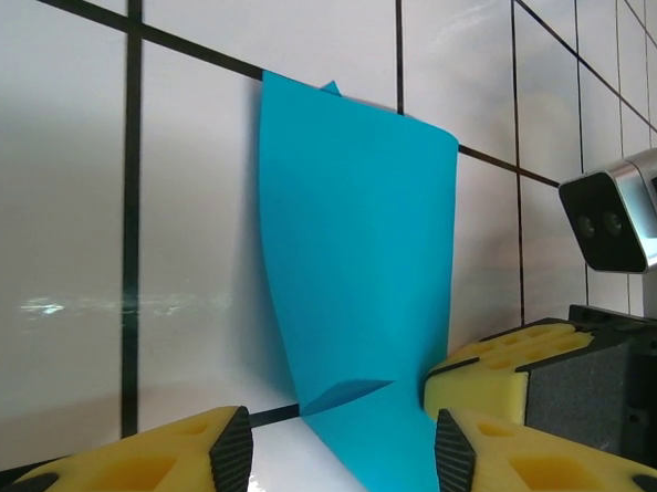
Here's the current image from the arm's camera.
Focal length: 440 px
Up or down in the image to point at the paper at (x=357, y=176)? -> Up.
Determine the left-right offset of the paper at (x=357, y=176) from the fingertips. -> 5 millimeters to the right.
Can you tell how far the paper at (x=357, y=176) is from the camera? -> Approx. 152 millimeters.
